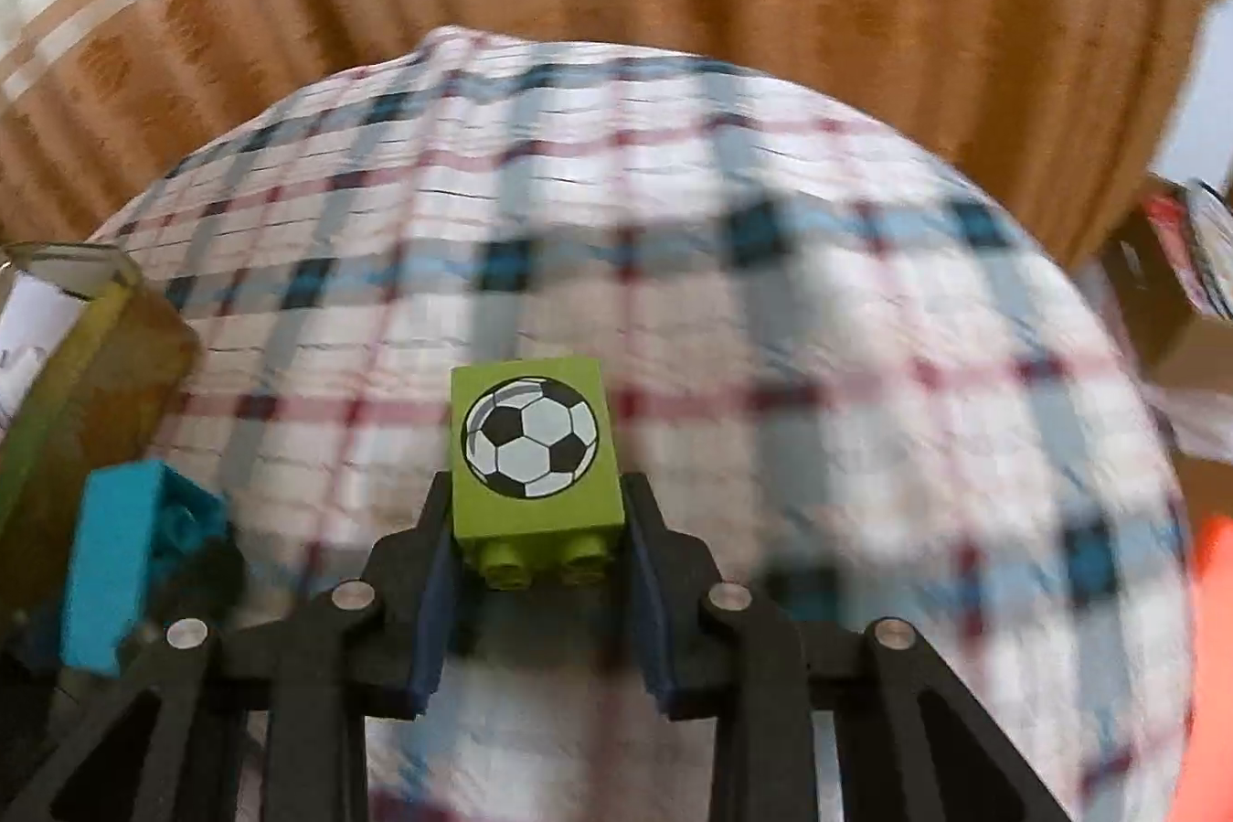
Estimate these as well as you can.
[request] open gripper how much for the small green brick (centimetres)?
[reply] About 3.1 cm, judging by the image.
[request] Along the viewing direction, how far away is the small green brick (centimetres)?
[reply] 10.4 cm.
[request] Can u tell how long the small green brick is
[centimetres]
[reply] I make the small green brick about 4.6 cm.
